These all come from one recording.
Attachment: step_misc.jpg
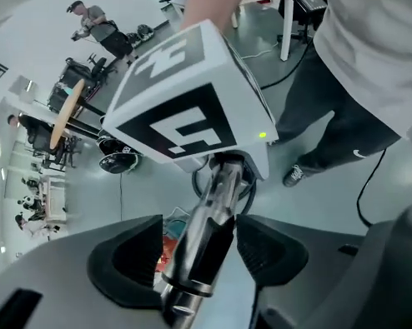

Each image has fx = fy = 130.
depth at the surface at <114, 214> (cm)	131.9
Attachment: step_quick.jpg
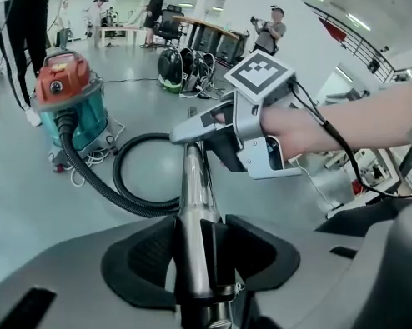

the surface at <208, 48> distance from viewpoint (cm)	298.0
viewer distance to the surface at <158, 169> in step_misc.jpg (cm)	119.6
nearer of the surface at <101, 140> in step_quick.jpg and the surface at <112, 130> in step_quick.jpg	surface at <101, 140> in step_quick.jpg
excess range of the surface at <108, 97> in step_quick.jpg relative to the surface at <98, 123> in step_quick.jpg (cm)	32.8
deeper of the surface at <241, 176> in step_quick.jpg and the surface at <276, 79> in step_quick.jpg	surface at <241, 176> in step_quick.jpg
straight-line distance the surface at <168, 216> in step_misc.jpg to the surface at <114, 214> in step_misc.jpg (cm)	84.4
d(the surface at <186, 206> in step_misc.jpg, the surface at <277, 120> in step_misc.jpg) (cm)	105.5
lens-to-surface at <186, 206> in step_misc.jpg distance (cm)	104.7
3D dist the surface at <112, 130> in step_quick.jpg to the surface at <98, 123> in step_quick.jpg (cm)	19.8
